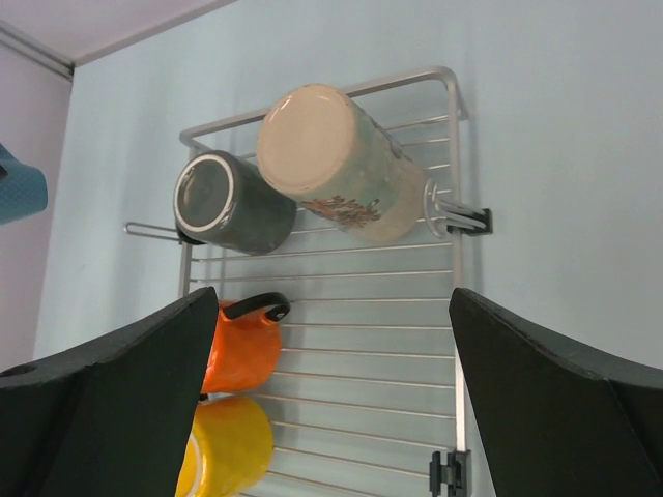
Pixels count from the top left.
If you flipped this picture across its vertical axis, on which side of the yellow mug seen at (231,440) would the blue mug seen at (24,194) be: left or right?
right

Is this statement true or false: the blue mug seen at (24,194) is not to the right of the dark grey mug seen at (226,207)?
true

